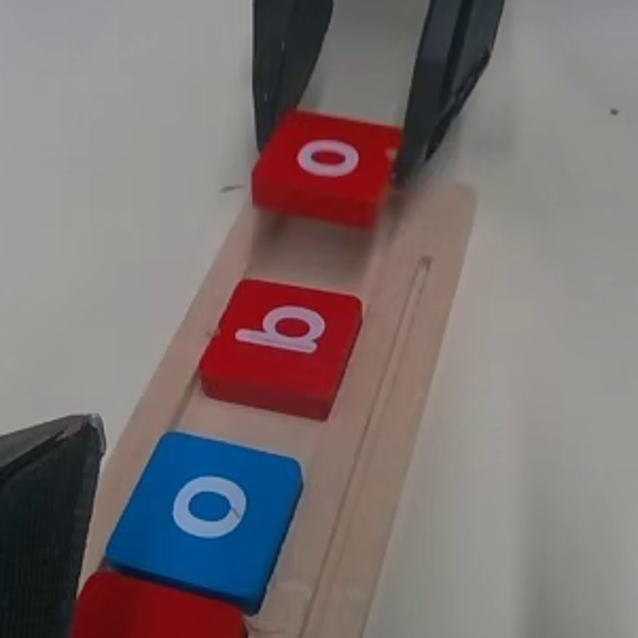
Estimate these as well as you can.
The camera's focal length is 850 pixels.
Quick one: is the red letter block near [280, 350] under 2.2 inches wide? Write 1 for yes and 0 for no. 1
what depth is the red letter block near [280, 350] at 18.1 centimeters
